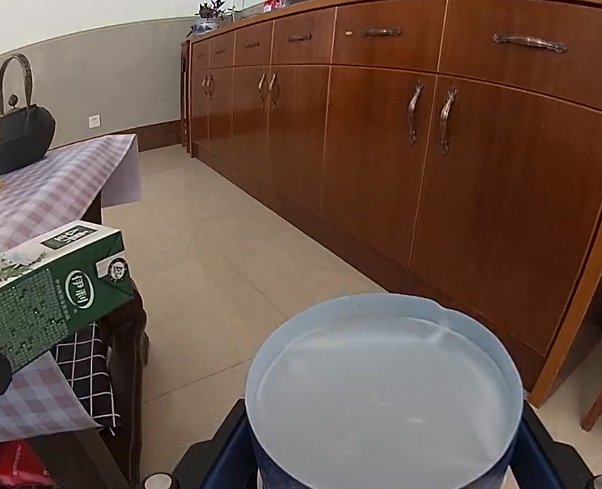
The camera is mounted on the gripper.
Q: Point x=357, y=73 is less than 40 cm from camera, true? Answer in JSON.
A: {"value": false}
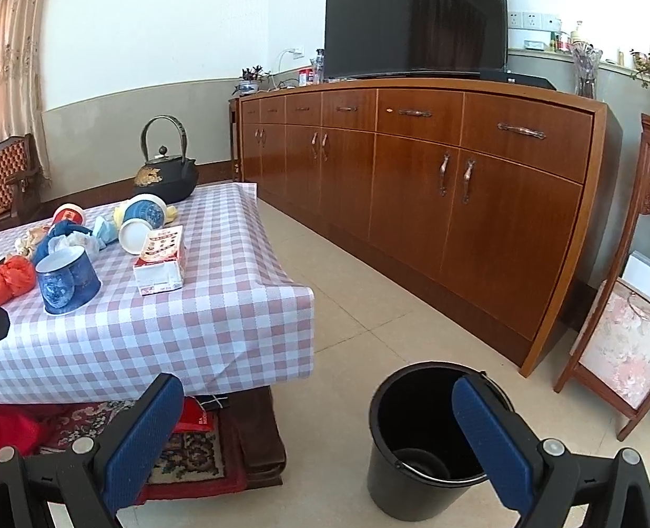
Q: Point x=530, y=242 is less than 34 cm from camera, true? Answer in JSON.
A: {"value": false}
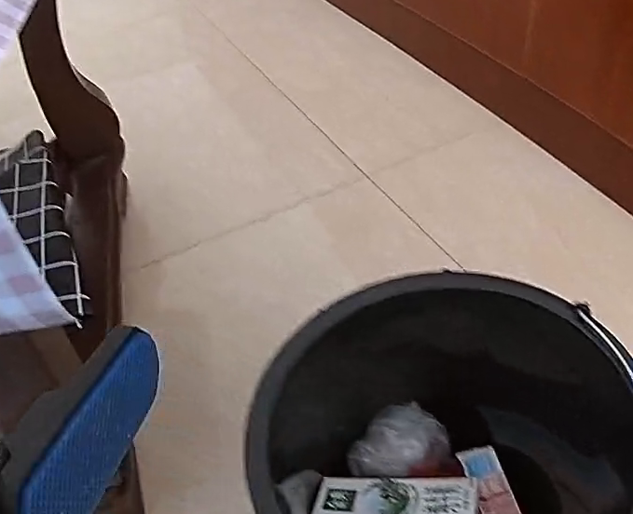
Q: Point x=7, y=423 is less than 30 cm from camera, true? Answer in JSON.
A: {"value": false}
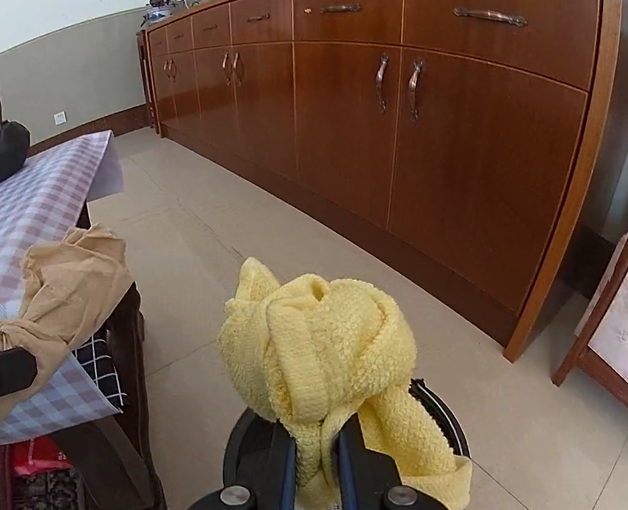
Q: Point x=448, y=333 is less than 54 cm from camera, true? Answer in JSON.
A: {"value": false}
